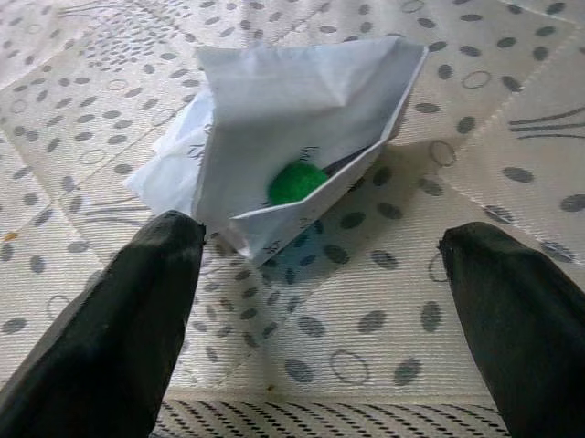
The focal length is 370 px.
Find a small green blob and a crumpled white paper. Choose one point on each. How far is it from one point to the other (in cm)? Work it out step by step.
Small green blob: at (296, 181), depth ~ 11.7 cm
Crumpled white paper: at (284, 138), depth ~ 11.1 cm
Gap across the image ~ 1.3 cm
Depth gap = 11.7 - 11.1 = 0.6 cm
Distance = sqrt(gap across the image**2 + depth gap**2) = sqrt(1.3**2 + 0.6**2) = 1.4 cm
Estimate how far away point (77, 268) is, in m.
0.123
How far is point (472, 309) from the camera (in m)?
0.088
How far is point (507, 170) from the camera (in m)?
0.113
